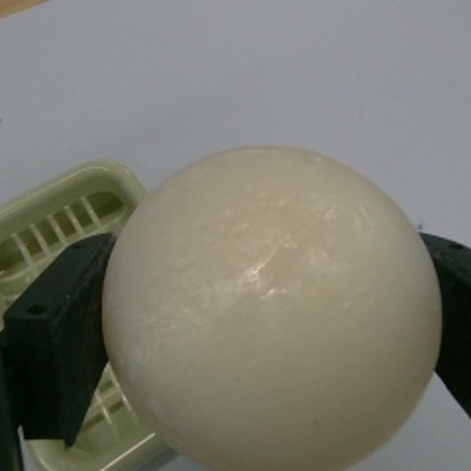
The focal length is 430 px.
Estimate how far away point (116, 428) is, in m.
0.155
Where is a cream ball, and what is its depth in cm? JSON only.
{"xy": [271, 299], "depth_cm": 6.9}
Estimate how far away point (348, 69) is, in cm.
26.7
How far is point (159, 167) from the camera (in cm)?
23.6
